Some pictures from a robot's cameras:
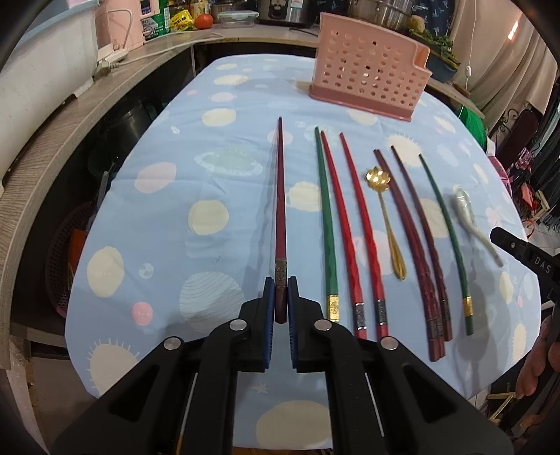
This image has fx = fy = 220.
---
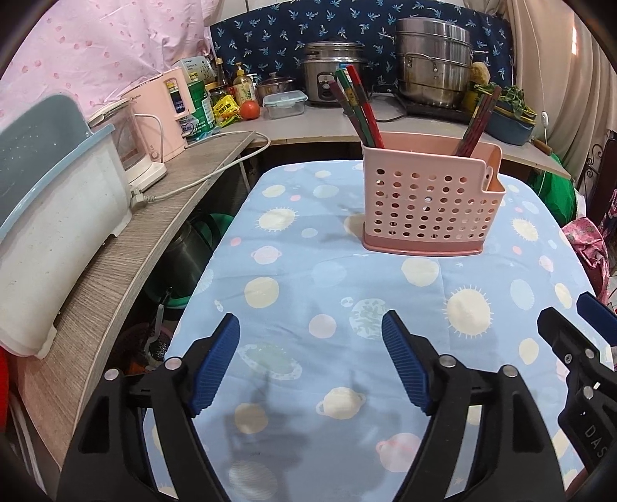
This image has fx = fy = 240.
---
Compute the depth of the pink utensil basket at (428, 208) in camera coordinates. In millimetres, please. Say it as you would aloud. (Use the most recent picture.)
two hundred fifty-one millimetres
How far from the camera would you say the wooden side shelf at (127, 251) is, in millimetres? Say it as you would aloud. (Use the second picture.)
two hundred eighty-six millimetres
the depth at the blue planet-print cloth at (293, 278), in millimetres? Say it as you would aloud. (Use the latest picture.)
three hundred three millimetres
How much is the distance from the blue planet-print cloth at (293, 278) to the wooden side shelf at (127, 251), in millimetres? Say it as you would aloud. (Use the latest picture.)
two hundred sixty millimetres
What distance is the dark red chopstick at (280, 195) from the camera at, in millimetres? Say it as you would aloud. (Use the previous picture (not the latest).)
one hundred seventy-six millimetres
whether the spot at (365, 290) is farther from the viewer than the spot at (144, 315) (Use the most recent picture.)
no
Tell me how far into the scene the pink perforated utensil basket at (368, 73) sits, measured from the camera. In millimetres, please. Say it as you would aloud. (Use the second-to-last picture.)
two hundred thirty-seven millimetres
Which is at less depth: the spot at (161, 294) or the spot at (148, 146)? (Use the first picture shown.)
the spot at (161, 294)
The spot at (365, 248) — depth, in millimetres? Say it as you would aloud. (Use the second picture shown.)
three hundred twenty-four millimetres
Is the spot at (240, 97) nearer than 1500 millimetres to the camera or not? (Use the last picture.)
yes
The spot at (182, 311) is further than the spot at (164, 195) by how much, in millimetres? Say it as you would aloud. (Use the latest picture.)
one hundred forty-one millimetres
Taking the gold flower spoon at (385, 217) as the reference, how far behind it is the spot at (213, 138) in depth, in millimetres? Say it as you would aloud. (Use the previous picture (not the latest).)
thirty-seven millimetres
